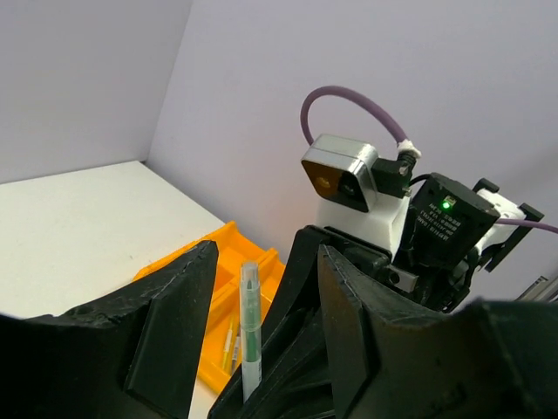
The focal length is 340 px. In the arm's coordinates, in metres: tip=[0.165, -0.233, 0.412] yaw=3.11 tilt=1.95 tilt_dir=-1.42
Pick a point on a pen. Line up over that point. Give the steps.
Pen: at (250, 298)
Going straight down, the gripper lands at: (254, 272)
Gap right in the image ≈ 0.002 m
Gap up in the image ≈ -0.008 m
Image right, in the arm's axes = (cos(yaw), sin(yaw)) = (cos(3.11), sin(3.11)) = (-1.000, 0.032)
Image up, in the arm's axes = (-sin(yaw), cos(yaw)) = (-0.032, -1.000)
Move = gap right * image right + gap up * image up = 0.002 * (-1.000, 0.032) + (-0.008) * (-0.032, -1.000) = (-0.002, 0.008) m
New position = tip + move = (0.165, -0.233) + (-0.002, 0.008) = (0.163, -0.225) m
Distance to move = sqrt((-0.002)^2 + 0.008^2) = 0.008 m
Lined up before moving (within 0.02 m)? 0.008 < 0.02, so yes
